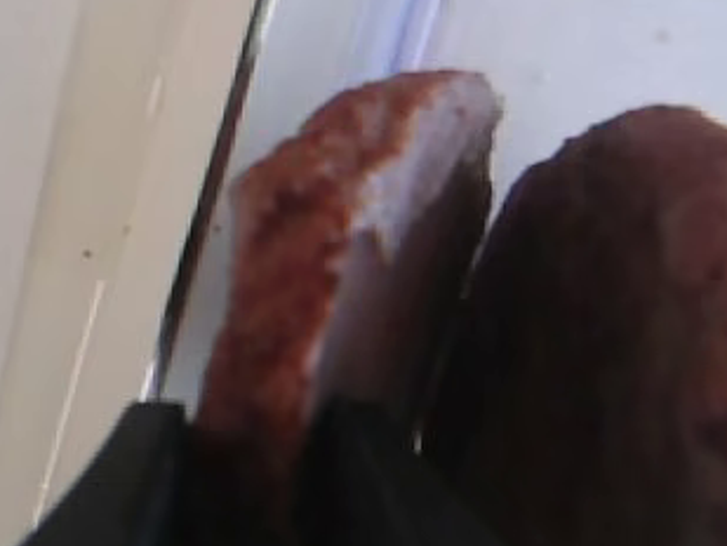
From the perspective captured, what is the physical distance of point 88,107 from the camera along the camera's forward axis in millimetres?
179

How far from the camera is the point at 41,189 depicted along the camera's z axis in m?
0.181

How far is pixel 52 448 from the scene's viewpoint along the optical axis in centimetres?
19.3

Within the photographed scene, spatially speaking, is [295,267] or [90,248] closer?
[295,267]

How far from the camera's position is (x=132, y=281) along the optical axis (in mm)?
187

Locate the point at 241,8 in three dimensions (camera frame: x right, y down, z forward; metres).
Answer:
(-0.019, -0.042, 0.179)

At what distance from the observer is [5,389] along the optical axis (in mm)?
188

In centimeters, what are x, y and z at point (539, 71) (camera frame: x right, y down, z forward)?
(2.9, -3.3, 19.2)

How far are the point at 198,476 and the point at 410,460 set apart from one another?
0.021 m

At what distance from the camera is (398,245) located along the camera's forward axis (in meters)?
0.121

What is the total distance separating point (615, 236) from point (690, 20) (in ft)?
0.239

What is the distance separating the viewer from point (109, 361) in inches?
7.49

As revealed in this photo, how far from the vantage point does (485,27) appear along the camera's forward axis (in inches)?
7.44

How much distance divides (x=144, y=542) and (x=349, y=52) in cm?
11.4

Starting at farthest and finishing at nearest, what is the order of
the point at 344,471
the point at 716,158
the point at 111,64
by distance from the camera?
the point at 111,64 → the point at 716,158 → the point at 344,471

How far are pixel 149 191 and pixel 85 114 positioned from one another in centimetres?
1.6

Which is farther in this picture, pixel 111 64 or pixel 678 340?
pixel 111 64

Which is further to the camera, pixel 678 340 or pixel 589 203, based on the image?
pixel 589 203

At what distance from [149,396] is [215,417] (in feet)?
0.287

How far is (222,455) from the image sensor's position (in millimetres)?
109

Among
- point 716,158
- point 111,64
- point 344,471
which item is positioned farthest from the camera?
point 111,64

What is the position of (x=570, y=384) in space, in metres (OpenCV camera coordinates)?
(0.024, 0.013, 0.136)
